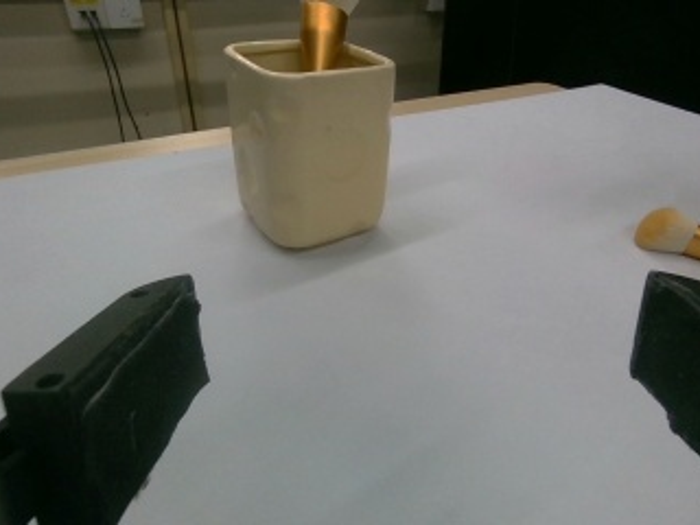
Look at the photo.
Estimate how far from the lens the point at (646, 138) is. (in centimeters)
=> 49.3 cm
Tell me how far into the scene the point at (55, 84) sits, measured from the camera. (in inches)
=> 49.0 in
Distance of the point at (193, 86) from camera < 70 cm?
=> no
